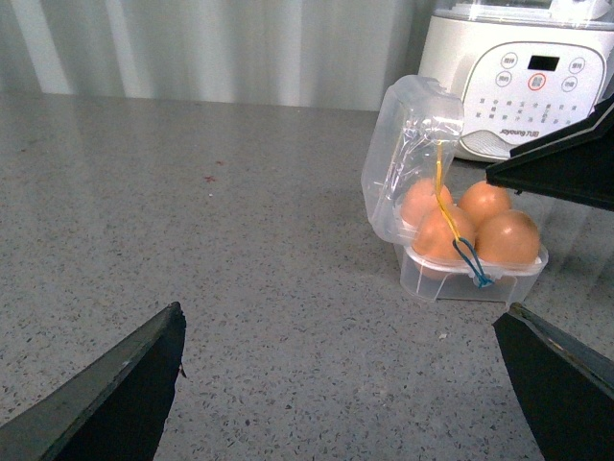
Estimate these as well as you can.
pixel [43, 16] distance to camera - 0.661 m
box position in the image - [422, 279]
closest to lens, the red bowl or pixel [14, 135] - can't see any red bowl
